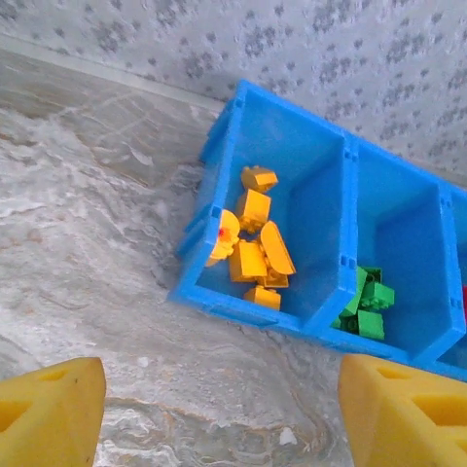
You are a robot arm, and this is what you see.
(1) Give me the fingertip distance to the blue tray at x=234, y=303.
Options: 14.9 cm | 29.3 cm
Solution: 29.3 cm
